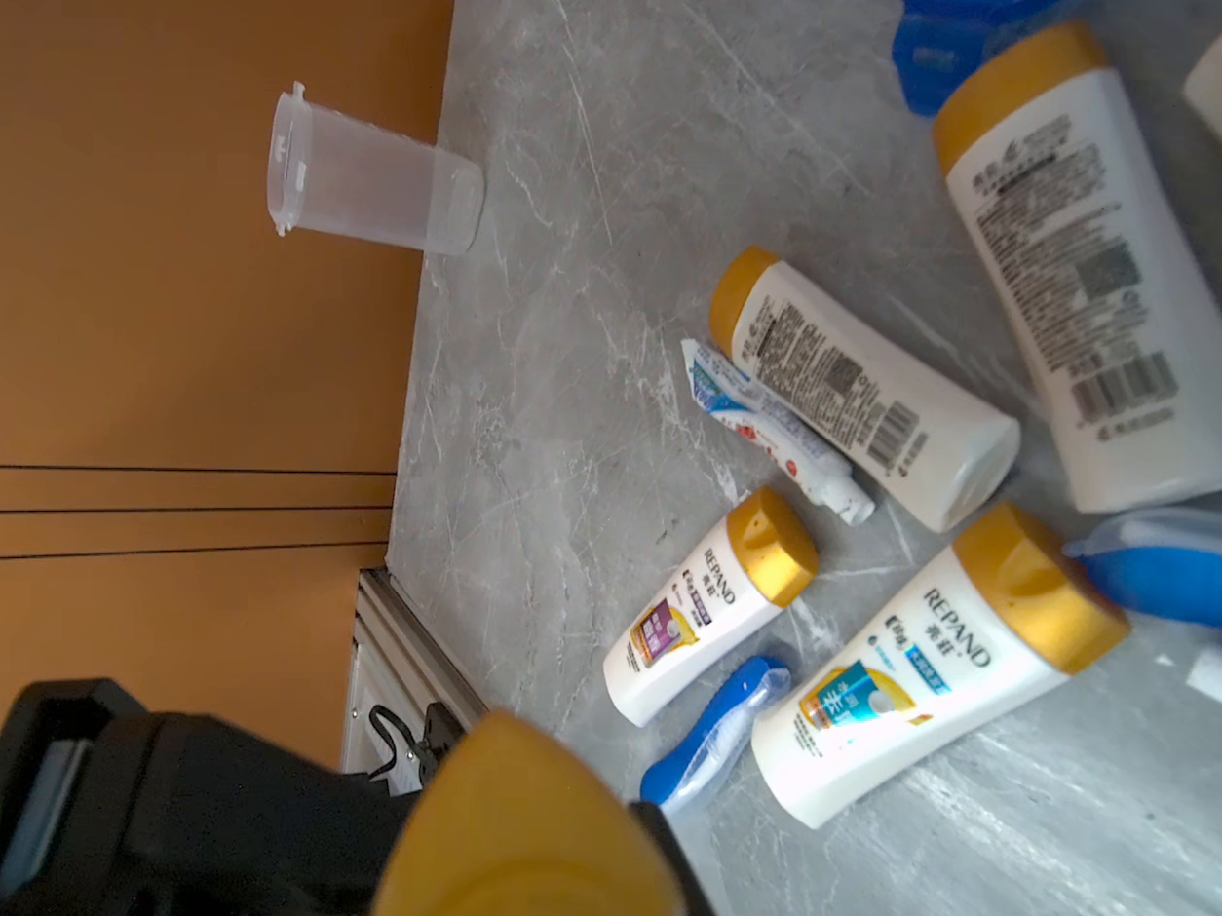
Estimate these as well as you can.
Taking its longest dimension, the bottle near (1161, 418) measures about 119 millimetres.
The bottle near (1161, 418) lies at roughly 149 millimetres from the camera.
